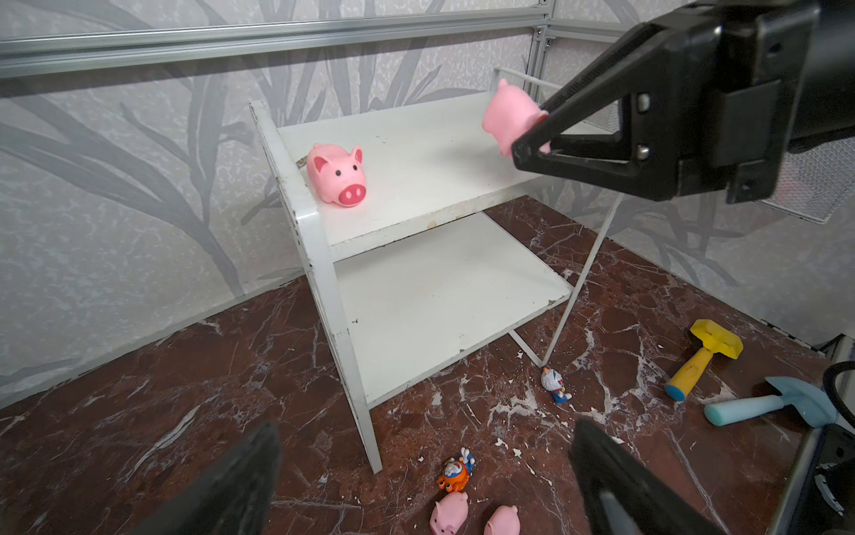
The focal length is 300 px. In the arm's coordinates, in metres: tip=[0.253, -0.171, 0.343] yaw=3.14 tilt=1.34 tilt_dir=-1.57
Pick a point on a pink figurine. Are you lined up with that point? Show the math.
Pink figurine: at (452, 508)
Spot straight below the gripper: below the picture
Gap right in the picture ≈ 0.030 m
Gap up in the picture ≈ 0.056 m
Picture right, in the arm's axes = (cos(yaw), sin(yaw)) = (cos(3.14), sin(3.14)) = (-1.000, 0.002)
Picture up, in the arm's axes = (-sin(yaw), cos(yaw)) = (-0.002, -1.000)
Move = gap right × picture right + gap up × picture up = 0.030 × (-1.000, 0.002) + 0.056 × (-0.002, -1.000) = (-0.030, -0.056) m
Goal = tip + move = (0.253, -0.171) + (-0.030, -0.056) = (0.223, -0.227) m
Length of the move = √((-0.030)² + (-0.056)²) = 0.064 m
Lined up (within 0.02 m)? 0.064 ≥ 0.02, so no
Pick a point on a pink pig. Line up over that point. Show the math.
Pink pig: at (336, 173)
Spot straight below the gripper: below the picture
Gap right in the picture ≈ -0.050 m
Gap up in the picture ≈ 0.130 m
Picture right, in the arm's axes = (cos(yaw), sin(yaw)) = (cos(3.14), sin(3.14)) = (-1.000, 0.002)
Picture up, in the arm's axes = (-sin(yaw), cos(yaw)) = (-0.002, -1.000)
Move = gap right × picture right + gap up × picture up = -0.050 × (-1.000, 0.002) + 0.130 × (-0.002, -1.000) = (0.050, -0.130) m
Goal = tip + move = (0.253, -0.171) + (0.050, -0.130) = (0.303, -0.301) m
Length of the move = √(0.050² + (-0.130)²) = 0.139 m
Lined up already (within 0.02 m)? 0.139 ≥ 0.02, so no
